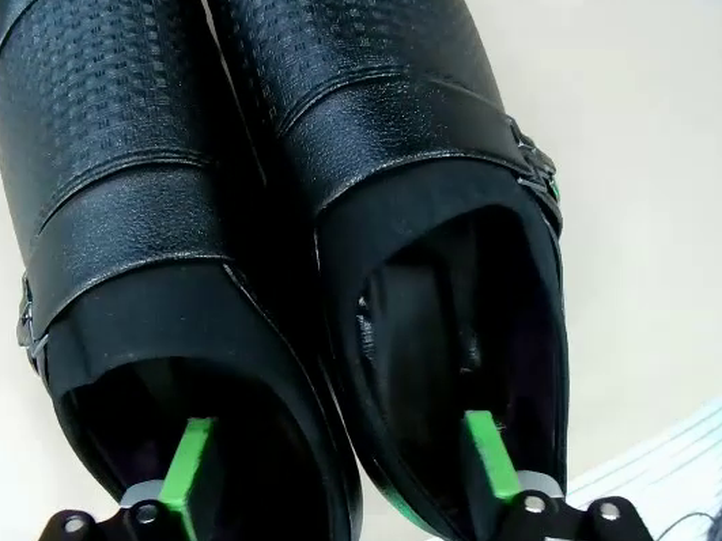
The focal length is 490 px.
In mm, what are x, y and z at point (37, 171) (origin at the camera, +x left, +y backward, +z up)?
(78, -101, 25)

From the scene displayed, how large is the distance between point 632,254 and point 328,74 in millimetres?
188

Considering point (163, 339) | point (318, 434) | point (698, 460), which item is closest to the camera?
point (163, 339)

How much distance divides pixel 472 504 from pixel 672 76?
22.7cm

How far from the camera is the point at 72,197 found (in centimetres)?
9.6

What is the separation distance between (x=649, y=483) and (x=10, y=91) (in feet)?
2.12

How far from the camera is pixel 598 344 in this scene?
0.766ft

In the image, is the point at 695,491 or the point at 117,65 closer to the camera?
the point at 117,65

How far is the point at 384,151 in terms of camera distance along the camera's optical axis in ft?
0.34

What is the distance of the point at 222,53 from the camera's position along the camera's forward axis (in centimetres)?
13.1

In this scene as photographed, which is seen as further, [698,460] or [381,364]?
[698,460]

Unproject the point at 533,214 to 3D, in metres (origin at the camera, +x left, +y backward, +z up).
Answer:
(-0.040, -0.111, 0.013)

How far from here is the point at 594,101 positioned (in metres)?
0.20

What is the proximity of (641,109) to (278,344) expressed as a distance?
211 mm

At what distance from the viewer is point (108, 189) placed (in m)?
0.10

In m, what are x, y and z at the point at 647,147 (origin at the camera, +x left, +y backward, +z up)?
(-0.143, -0.212, 0.062)

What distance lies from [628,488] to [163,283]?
567mm

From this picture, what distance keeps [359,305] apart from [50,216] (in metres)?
0.07

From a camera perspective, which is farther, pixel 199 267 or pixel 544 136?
pixel 544 136

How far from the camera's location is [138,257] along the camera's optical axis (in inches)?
3.55

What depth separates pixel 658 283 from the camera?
233 mm

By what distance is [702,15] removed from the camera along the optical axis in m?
0.20

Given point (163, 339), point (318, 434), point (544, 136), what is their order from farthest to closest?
1. point (544, 136)
2. point (318, 434)
3. point (163, 339)
